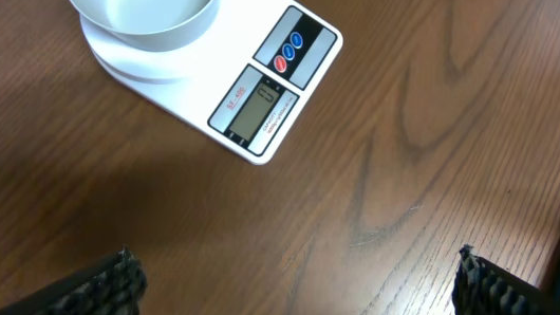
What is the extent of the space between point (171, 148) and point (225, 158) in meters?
0.05

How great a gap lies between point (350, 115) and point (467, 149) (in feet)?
0.38

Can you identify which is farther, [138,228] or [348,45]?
[348,45]

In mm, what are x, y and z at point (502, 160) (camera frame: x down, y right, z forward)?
(3, 213, 314)

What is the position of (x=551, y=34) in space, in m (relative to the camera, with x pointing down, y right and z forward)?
(-0.132, 0.291, 0.345)

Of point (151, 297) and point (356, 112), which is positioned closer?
point (151, 297)

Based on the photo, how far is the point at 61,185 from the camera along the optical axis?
305mm

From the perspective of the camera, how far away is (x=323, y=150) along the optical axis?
0.32m

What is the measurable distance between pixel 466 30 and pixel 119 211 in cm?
38.0

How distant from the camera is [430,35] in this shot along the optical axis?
343 millimetres

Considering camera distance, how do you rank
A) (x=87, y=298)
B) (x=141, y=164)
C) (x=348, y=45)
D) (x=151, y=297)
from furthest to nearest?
(x=348, y=45) → (x=141, y=164) → (x=151, y=297) → (x=87, y=298)

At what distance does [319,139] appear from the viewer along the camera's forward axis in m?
0.32

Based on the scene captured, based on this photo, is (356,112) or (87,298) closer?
(87,298)

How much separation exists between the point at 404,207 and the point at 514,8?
25.5 cm

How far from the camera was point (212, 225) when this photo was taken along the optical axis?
298 millimetres

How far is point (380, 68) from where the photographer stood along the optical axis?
33.4 cm

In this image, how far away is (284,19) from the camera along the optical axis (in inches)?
12.67

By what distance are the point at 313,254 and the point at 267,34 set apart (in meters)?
0.20

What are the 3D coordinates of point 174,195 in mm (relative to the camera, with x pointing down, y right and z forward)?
(32, -91, 304)

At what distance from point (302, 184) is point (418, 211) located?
0.11 meters

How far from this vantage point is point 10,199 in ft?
0.99

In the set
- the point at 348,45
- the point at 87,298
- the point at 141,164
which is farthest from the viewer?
the point at 348,45

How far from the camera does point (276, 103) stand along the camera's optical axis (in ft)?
1.01
